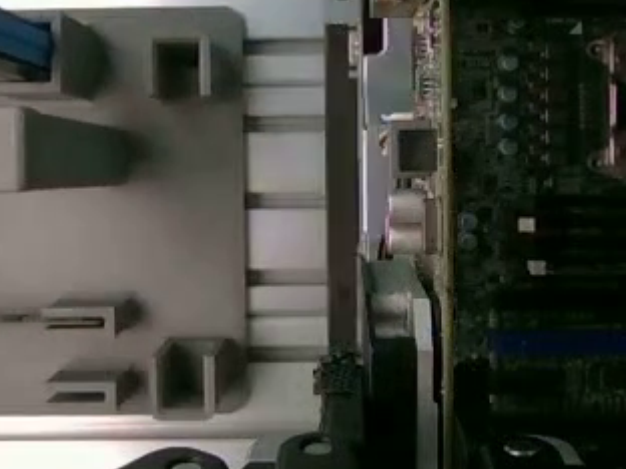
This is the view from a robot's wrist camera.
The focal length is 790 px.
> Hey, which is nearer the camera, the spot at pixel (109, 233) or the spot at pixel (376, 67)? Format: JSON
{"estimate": "spot at pixel (376, 67)"}
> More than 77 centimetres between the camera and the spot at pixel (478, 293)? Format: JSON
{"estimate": false}
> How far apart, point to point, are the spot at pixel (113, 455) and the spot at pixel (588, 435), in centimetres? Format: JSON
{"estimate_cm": 24.3}
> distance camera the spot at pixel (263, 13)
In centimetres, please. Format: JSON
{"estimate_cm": 40.2}
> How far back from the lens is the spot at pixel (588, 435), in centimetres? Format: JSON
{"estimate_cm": 39.3}
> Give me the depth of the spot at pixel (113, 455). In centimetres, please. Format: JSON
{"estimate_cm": 42.9}
